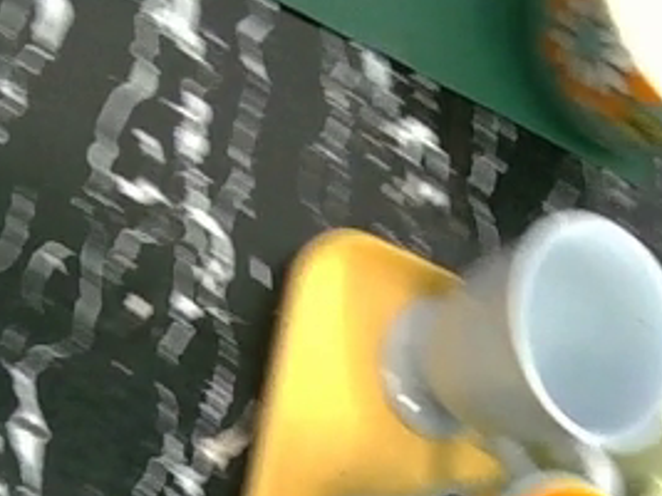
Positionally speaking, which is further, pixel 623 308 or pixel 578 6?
pixel 578 6

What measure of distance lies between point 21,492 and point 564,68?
32.3 centimetres

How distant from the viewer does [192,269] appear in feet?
1.280

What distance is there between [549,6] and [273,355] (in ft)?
0.721

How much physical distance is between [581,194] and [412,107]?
11.1cm

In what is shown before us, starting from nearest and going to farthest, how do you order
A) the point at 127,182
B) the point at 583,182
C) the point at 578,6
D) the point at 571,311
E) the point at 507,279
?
the point at 507,279, the point at 127,182, the point at 571,311, the point at 578,6, the point at 583,182

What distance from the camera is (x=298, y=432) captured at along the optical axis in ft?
1.287

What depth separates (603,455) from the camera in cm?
36.7

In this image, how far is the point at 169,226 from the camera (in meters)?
0.390

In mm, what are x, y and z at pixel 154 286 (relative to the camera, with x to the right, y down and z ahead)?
(-69, 15, 378)

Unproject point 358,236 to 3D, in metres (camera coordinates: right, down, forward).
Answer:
(0.011, -0.004, 0.428)

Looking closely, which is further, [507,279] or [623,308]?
[623,308]

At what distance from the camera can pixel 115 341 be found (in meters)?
0.362

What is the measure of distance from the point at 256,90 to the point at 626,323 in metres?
0.181

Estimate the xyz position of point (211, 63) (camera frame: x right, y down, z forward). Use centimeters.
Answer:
(-5.2, -7.8, 42.4)

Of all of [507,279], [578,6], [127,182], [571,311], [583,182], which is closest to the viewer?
[507,279]

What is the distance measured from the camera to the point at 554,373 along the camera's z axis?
40.9 cm

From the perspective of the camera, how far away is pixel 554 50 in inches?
19.49

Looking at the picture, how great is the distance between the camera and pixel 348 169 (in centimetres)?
45.1

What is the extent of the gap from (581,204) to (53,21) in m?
0.287

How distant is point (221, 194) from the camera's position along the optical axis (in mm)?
409

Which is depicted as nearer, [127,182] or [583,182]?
[127,182]

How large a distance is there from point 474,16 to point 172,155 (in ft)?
0.647
